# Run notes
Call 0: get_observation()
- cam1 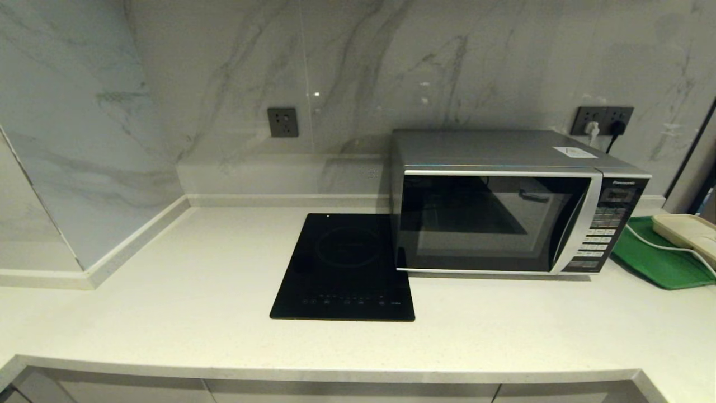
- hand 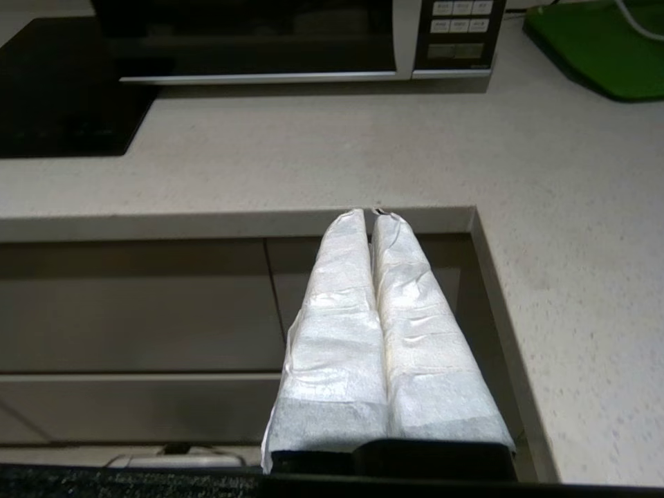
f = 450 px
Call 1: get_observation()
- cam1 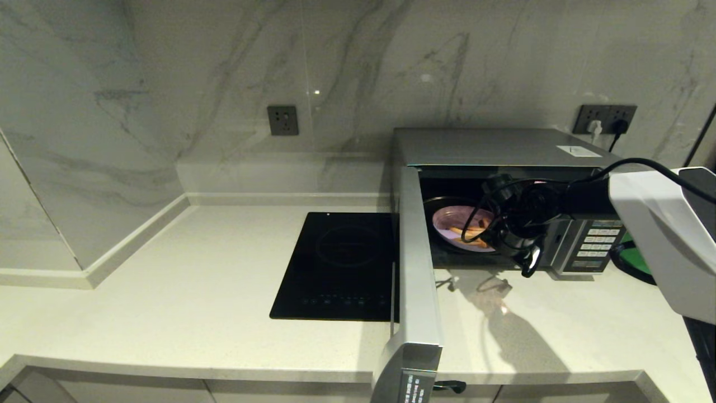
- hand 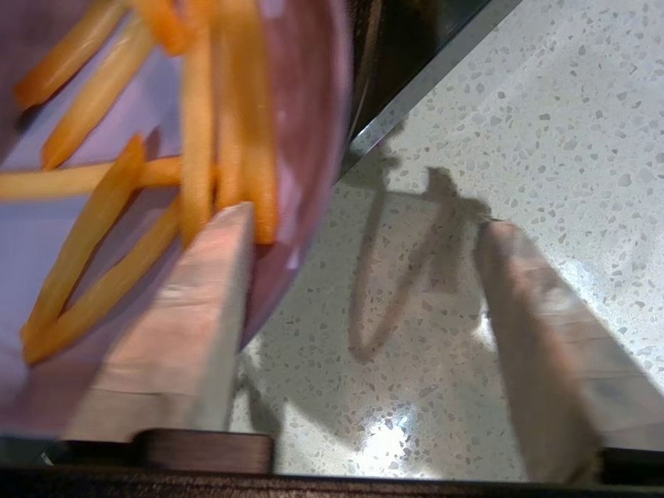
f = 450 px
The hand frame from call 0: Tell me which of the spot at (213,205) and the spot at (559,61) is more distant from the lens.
the spot at (559,61)

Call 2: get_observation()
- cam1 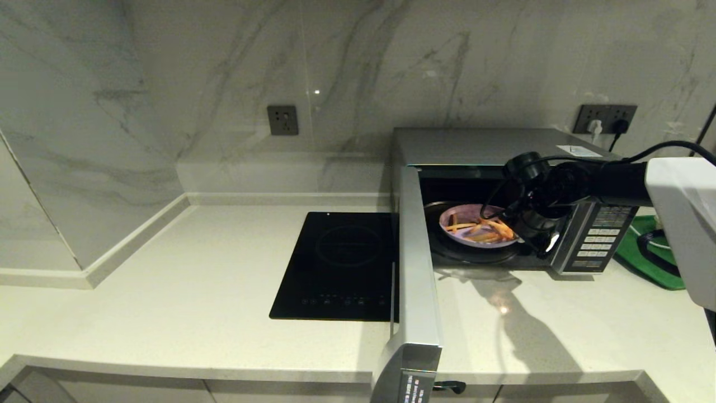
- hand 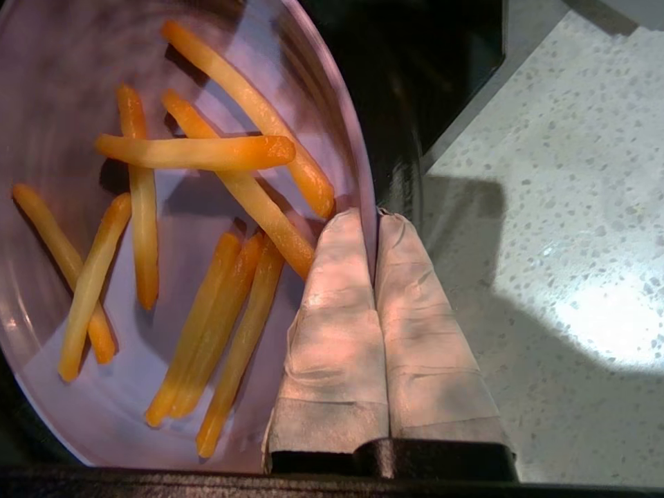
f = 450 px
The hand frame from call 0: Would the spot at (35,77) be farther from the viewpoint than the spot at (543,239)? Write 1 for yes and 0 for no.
1

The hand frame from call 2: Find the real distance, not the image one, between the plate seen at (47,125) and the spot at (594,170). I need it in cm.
23.6 centimeters

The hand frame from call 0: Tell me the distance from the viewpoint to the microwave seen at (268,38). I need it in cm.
54.0 centimeters

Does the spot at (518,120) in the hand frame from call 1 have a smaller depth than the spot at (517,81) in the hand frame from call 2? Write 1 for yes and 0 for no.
1

